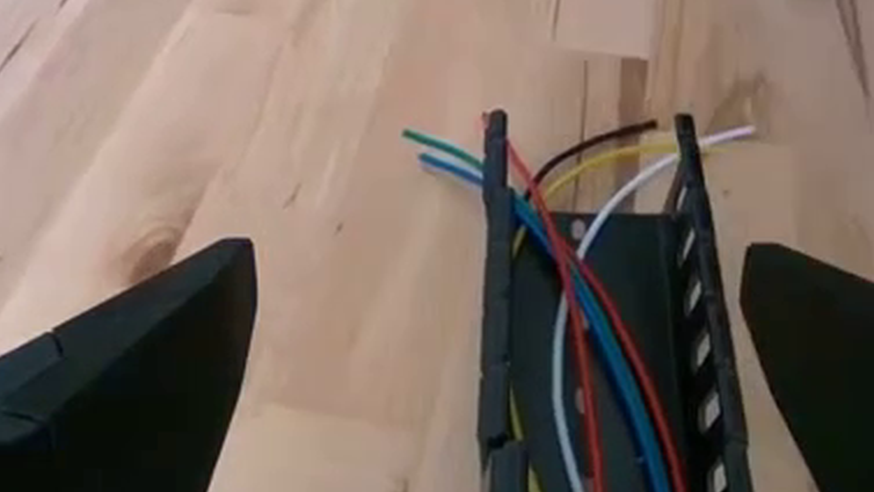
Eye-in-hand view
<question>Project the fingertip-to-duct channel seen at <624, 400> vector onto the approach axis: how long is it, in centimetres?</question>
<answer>6.1 cm</answer>
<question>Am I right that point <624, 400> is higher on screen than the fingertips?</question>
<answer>No</answer>
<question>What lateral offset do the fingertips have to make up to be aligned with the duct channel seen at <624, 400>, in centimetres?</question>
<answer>Right 3.6 cm</answer>
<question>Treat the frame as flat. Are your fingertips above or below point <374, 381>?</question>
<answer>Above</answer>
